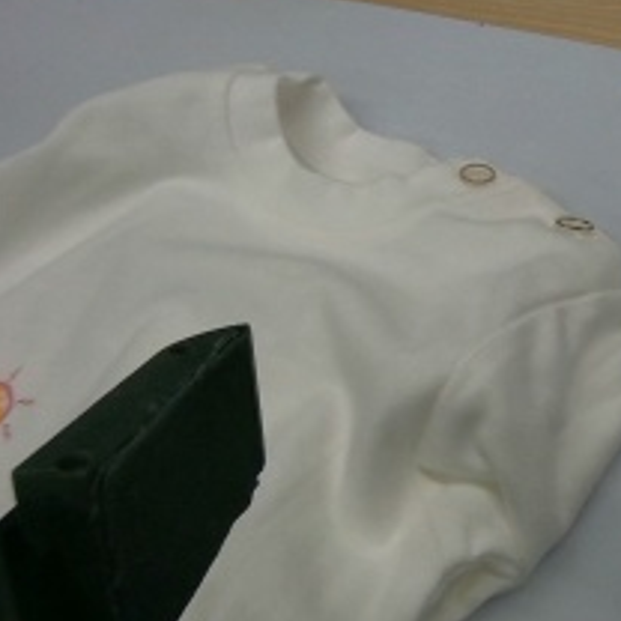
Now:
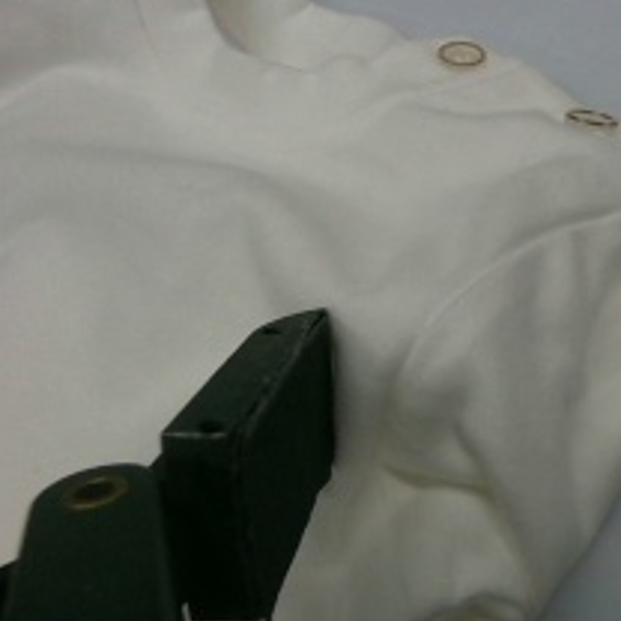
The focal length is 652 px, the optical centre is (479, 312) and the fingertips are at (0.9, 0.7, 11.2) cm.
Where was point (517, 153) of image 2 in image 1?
[519, 250]
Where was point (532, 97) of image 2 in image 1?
[530, 207]
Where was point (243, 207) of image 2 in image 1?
[320, 288]
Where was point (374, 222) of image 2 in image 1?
[415, 299]
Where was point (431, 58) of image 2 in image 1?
[454, 176]
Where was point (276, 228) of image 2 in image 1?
[344, 302]
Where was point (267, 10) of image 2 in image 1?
[324, 132]
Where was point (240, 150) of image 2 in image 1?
[313, 247]
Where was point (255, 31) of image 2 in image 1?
[318, 152]
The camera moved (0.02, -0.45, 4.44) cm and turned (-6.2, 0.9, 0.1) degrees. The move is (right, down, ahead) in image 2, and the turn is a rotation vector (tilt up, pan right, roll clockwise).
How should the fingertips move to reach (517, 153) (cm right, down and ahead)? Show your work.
Match in image 1: (519, 250)
Lens distortion: small
Corrected for the turn = (519, 250) rotated by (6.2, -0.9, -0.1) degrees = (509, 178)
Parallax in y = 178 − 153 = 25 px
Pixels from centre = 178 − 312 = -134 px
Depth = (focal length × move down − pixels from centre × move ahead) ÷ parallax = (652 × (-0.45) − (-134) × 4.44) ÷ 25 = (-293.4 − (-594.96)) ÷ 25 = 301.56 ÷ 25 = 12.1 cm
Right of the camera = (x − centre x) × depth ÷ focal length = (517 − 479) × 12.1 ÷ 652 = 0.7 cm
Down from the camera = (y − centre y) × depth ÷ focal length = (153 − 312) × 12.1 ÷ 652 = -3.0 cm
From the fingertips = (right, down, depth) − fingertips = (0.7, -3.0, 12.1) − (0.9, 0.7, 11.2) = (-0.2, -3.7, 0.9) cm
Between the fingers? no
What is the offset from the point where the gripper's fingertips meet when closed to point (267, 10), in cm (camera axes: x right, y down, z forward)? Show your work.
Match in image 1: (324, 132)
Lens distortion: small
Corrected for the turn = (324, 132) rotated by (6.2, -0.9, -0.1) degrees = (307, 53)
Parallax in y = 53 − 10 = 43 px
Pixels from centre = 53 − 312 = -259 px
Depth = (focal length × move down − pixels from centre × move ahead) ÷ parallax = (652 × (-0.45) − (-259) × 4.44) ÷ 43 = (-293.4 − (-1149.96)) ÷ 43 = 856.56 ÷ 43 = 19.9 cm
Right of the camera = (x − centre x) × depth ÷ focal length = (267 − 479) × 19.9 ÷ 652 = -6.5 cm
Down from the camera = (y − centre y) × depth ÷ focal length = (10 − 312) × 19.9 ÷ 652 = -9.2 cm
From the fingertips = (right, down, depth) − fingertips = (-6.5, -9.2, 19.9) − (0.9, 0.7, 11.2) = (-7.4, -9.9, 8.7) cm
Between the fingers? no
